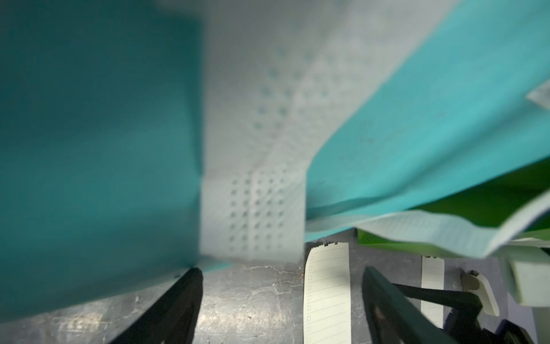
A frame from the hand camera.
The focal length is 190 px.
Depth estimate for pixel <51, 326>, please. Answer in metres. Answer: Its depth is about 0.123 metres.
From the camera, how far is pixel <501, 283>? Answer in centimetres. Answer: Approximately 47.2 centimetres.
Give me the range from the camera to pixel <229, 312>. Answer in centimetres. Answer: 17.3 centimetres.
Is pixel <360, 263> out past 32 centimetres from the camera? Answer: No
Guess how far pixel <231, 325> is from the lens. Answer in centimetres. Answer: That's 17.2 centimetres.
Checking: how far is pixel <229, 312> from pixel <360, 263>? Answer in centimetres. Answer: Somewhere around 17.4 centimetres.
